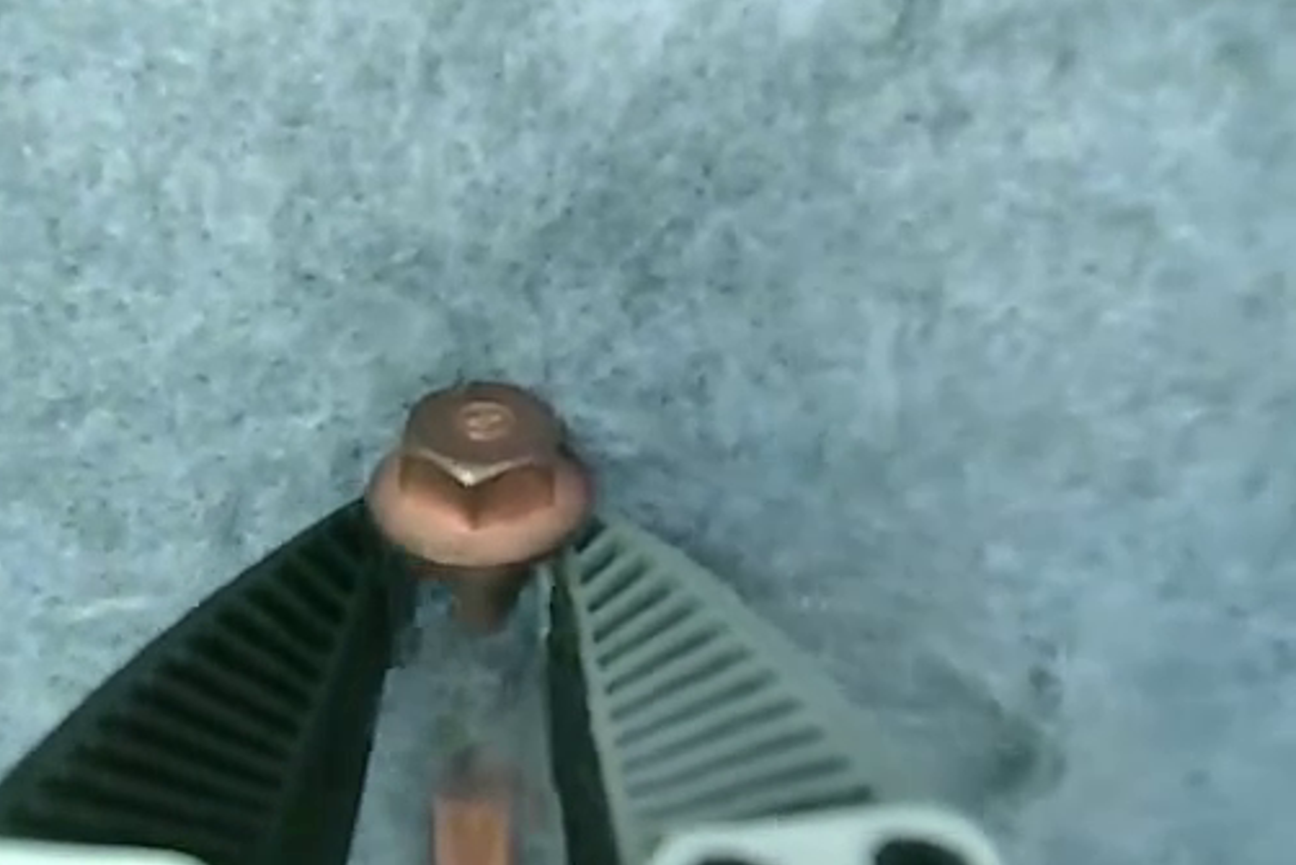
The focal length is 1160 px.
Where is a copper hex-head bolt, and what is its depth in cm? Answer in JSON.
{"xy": [478, 494], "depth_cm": 10.0}
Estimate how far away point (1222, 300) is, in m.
0.10
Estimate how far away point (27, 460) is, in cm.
11.3
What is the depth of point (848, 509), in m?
0.11
